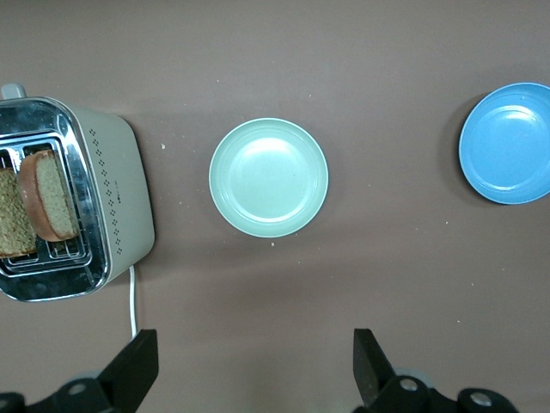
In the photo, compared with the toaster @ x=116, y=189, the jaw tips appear lower.
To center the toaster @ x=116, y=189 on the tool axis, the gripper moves 21.2 centimeters to the left and 6.4 centimeters up.
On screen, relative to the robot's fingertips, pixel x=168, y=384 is lower.
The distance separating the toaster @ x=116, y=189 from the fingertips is 37.2 centimeters.
